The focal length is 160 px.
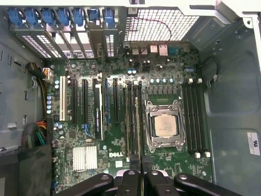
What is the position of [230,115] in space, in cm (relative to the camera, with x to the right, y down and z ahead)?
(17.0, 2.6, 26.8)

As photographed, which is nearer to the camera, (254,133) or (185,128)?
(254,133)

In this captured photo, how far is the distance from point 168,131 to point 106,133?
0.124m

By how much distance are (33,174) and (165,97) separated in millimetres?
260

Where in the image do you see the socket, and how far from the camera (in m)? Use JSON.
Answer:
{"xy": [165, 124], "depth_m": 0.322}

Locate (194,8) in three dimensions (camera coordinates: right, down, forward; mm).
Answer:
(88, -126, 219)

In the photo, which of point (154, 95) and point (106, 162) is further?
point (154, 95)

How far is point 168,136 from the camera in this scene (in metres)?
0.320

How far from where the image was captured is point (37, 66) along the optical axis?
0.294m

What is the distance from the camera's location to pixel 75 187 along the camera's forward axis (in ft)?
0.311

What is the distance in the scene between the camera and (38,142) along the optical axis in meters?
0.271

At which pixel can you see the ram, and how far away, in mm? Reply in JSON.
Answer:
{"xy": [138, 130], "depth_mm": 321}

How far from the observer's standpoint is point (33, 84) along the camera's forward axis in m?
0.274

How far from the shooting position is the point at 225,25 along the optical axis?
22.4cm

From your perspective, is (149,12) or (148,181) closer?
(148,181)

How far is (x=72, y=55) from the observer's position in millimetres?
314

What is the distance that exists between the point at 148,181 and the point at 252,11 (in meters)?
0.245

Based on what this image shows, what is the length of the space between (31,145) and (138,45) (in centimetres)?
25.5

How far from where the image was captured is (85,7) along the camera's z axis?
19.4cm
